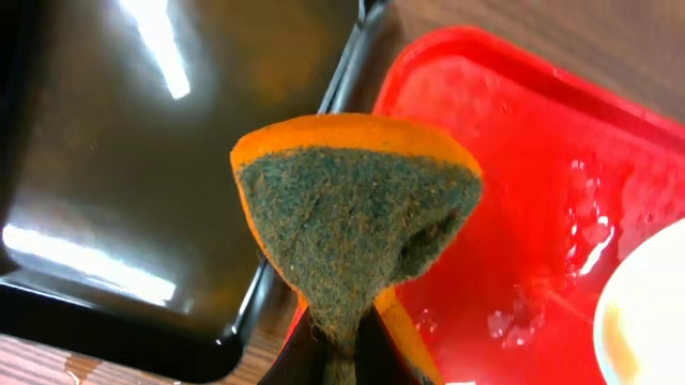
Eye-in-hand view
The distance from the camera to the sponge near (353, 214) is 76 mm.
Seen from the camera, the spot at (233, 247) lies at a depth of 238 mm.
The distance between the lens and the black pan near (161, 139) is 218 mm.
Of the spot at (497, 355) and the spot at (170, 209), the shallower in depth is the spot at (170, 209).
